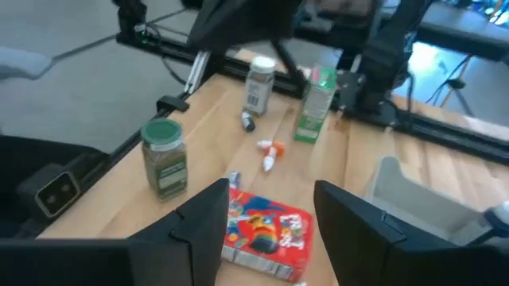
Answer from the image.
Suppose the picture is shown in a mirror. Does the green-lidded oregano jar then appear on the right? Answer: Yes
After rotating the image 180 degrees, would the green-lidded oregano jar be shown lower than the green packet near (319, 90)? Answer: No
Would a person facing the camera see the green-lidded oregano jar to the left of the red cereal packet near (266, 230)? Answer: No
